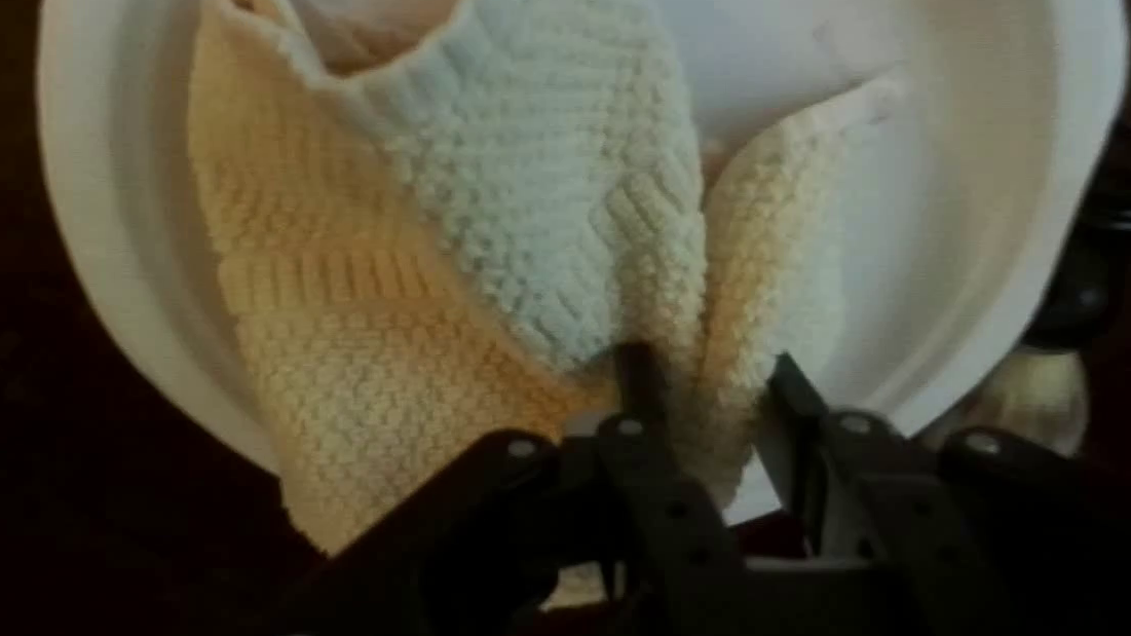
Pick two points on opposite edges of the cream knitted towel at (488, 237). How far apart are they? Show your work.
True span ≈ 13.6 cm
Opposite edges: (213, 242), (824, 231)
Apparent span = sqrt((824 - 213)^2 + (242 - 231)^2) = 611 px
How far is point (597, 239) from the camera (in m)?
0.156
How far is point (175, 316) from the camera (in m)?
0.209
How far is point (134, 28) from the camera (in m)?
0.159
